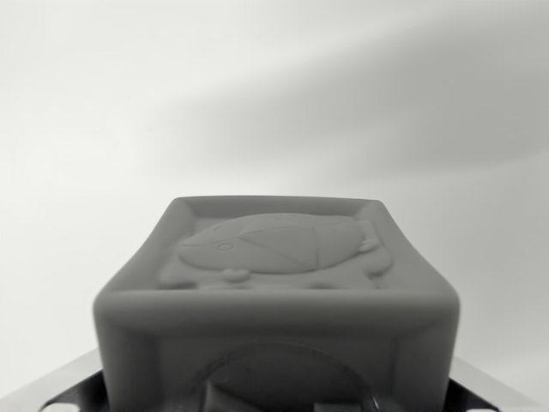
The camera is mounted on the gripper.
> Report the depth difference of the surface at (44, 232) with respect to the surface at (164, 337). Measure in cm.
By about 19.5 centimetres.
> Can you tell how far the surface at (294, 82) is from the camera, in cm?
23.9 centimetres, roughly.
> Need the closer of the surface at (328, 190) and the surface at (387, 330) to the camera.
I'd say the surface at (387, 330).
